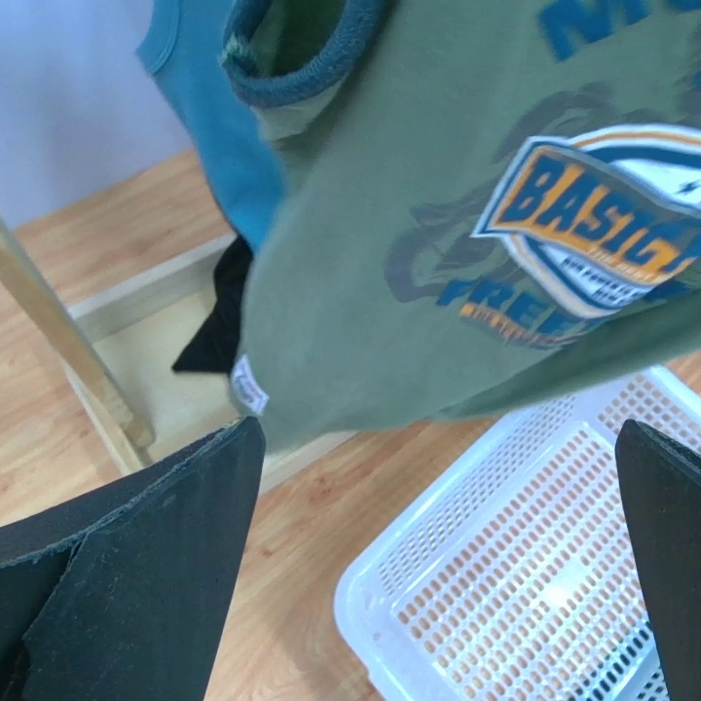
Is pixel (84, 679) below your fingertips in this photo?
Yes.
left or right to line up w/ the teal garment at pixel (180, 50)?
Left.
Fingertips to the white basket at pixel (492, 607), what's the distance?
44.5 centimeters.
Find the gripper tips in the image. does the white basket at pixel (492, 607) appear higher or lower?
Lower.
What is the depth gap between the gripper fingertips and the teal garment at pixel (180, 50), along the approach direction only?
35.4 centimeters.
